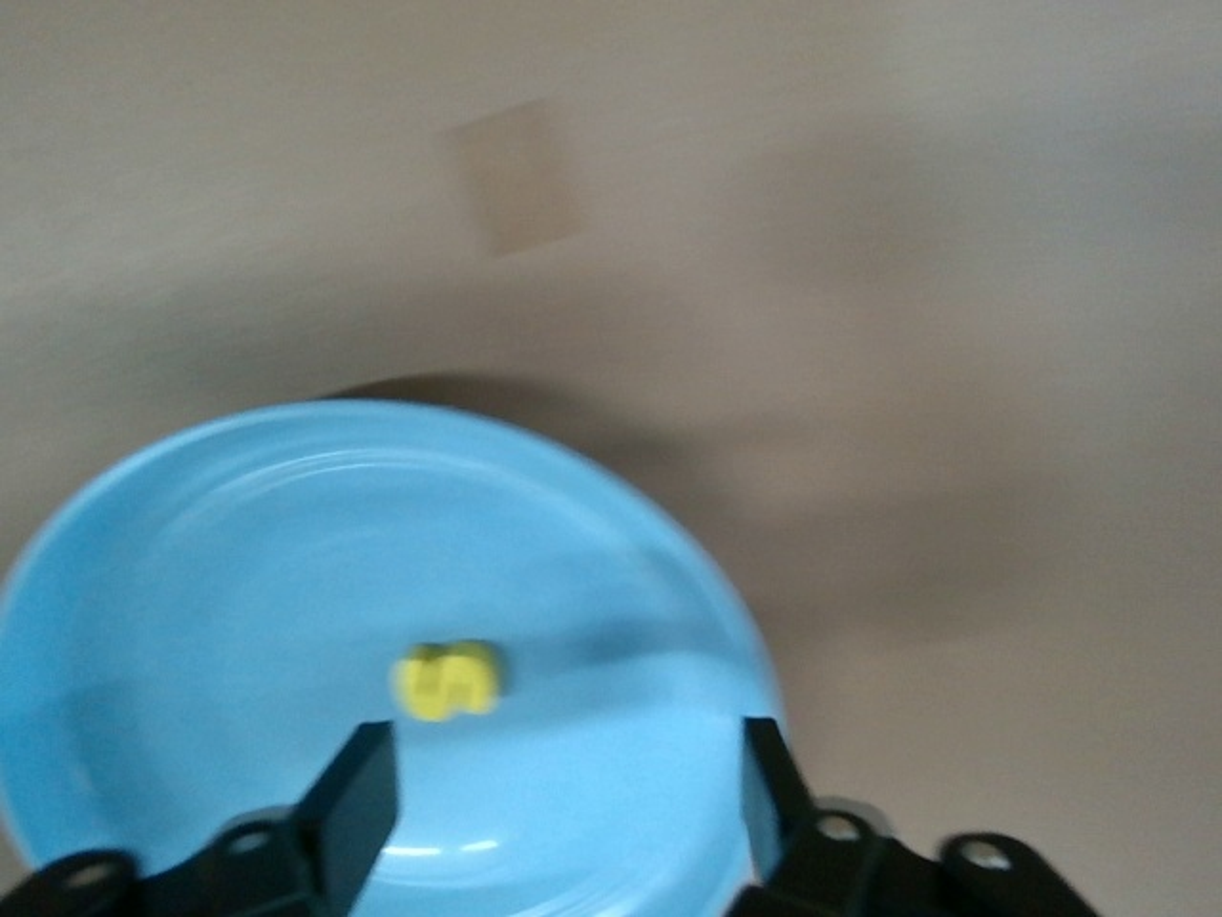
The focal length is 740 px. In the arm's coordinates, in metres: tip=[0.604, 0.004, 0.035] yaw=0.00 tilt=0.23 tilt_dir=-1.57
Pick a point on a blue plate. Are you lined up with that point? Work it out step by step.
Blue plate: pixel (214, 612)
Spot straight below the gripper: (578, 656)
Gap right in the picture ≈ -0.095 m
Gap up in the picture ≈ 0.016 m
Picture right, in the arm's axes = (cos(yaw), sin(yaw)) = (cos(0.00), sin(0.00)) = (1.000, 0.000)
Picture up, in the arm's axes = (-sin(yaw), cos(yaw)) = (0.000, 1.000)
Move = gap right × picture right + gap up × picture up = -0.095 × (1.000, 0.000) + 0.016 × (0.000, 1.000) = (-0.095, 0.016) m
New position = tip + move = (0.604, 0.004) + (-0.095, 0.016) = (0.509, 0.020) m
Length of the move = √((-0.095)² + 0.016²) = 0.096 m
Lined up (within 0.02 m)? 0.096 ≥ 0.02, so no
